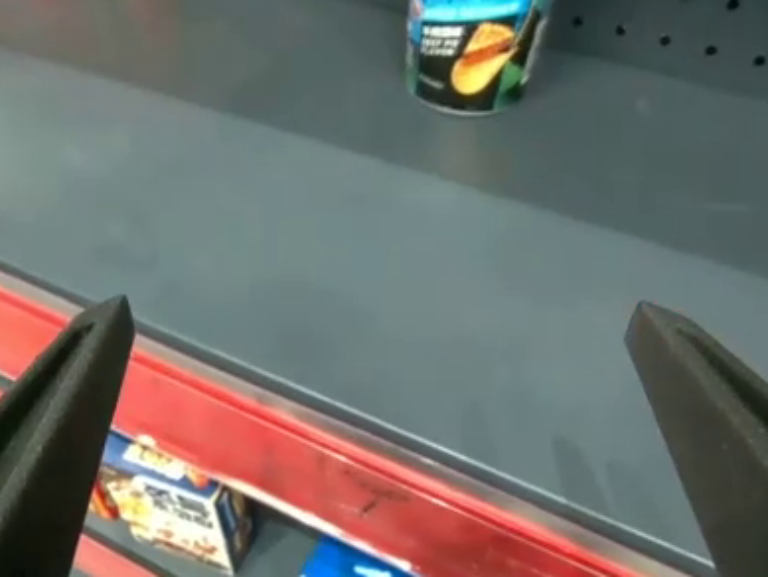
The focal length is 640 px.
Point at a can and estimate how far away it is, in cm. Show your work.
Position in the image: (474, 22)
Opposite edges: (407, 49), (537, 49)
Apparent span = 537 - 407 = 130 px
Physical span ≈ 7.0 cm
Distance = focal length × physical span / apparent span = 640 × 7.0 / 130 = 34.5 cm
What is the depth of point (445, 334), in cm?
26.9
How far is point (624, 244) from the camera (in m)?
0.306
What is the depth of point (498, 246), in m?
0.308
